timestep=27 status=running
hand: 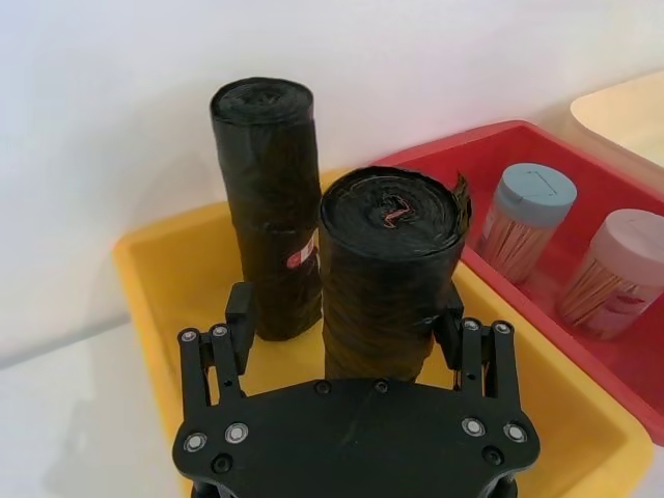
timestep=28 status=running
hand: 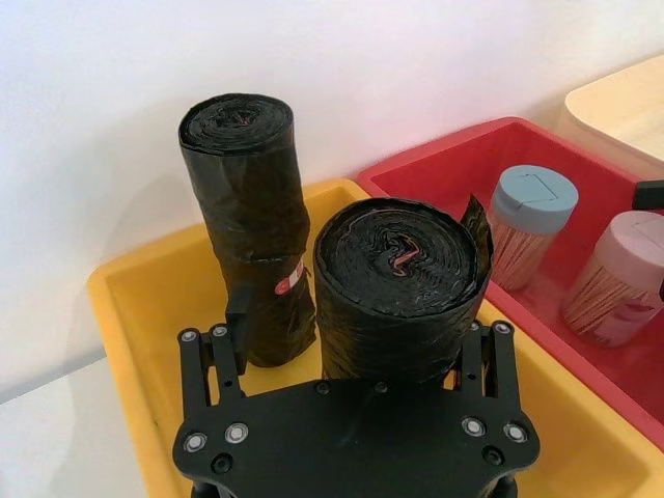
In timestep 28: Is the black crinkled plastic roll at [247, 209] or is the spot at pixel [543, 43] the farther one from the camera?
spot at pixel [543, 43]
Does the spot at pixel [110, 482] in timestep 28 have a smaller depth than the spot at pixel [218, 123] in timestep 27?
no
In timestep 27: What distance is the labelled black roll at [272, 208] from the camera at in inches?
7.3
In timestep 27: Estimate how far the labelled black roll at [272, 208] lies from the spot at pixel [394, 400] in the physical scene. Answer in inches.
4.1
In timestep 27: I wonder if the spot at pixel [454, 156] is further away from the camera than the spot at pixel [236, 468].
yes
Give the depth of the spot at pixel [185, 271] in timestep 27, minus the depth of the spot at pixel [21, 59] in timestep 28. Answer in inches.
4.1
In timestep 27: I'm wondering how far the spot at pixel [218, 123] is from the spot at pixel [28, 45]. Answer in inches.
3.7
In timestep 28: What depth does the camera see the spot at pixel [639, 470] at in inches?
5.9
